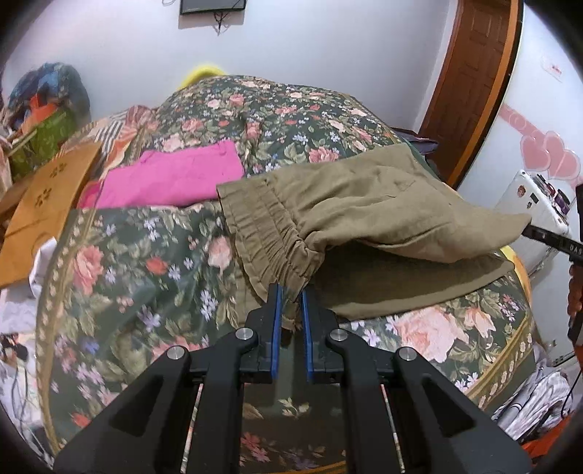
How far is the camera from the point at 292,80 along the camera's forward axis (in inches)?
54.50

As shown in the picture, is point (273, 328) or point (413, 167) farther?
point (413, 167)

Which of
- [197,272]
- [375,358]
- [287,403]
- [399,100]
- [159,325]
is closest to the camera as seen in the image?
[375,358]

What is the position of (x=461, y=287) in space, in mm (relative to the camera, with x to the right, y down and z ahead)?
(149, 46, 152)

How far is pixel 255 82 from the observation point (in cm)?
65.1

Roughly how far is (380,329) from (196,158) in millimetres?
374

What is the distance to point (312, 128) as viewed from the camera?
414 millimetres

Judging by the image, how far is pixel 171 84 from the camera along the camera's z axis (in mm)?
1075

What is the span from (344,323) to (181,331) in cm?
14.7

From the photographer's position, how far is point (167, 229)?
231 millimetres

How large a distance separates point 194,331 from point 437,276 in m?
0.221

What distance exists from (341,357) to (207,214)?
0.810 ft

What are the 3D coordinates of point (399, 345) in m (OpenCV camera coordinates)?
(0.073, 0.075, 0.127)

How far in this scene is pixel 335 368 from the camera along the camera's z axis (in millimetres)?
65

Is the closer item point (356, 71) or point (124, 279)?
point (124, 279)

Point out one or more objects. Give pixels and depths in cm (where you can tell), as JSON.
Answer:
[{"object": "brown paper bag", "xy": [47, 197]}, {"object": "folded pink garment", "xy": [171, 175], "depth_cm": 31.0}, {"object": "floral bedspread", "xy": [145, 263], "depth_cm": 19.9}]

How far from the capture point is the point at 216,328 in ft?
0.578

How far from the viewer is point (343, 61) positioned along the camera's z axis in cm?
133.8
